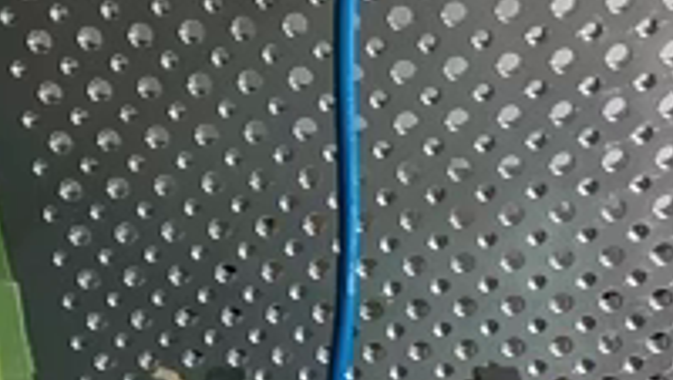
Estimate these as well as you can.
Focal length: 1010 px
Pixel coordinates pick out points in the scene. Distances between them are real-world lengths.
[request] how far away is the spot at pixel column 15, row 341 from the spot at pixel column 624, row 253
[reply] Looks like 0.27 metres.
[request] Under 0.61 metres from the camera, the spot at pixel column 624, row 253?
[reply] yes
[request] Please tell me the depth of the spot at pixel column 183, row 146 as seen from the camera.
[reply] I'd say 0.41 metres.
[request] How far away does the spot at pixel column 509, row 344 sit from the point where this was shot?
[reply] It's 0.43 metres away.
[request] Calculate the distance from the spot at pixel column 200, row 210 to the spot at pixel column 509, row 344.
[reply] Estimated: 0.14 metres.
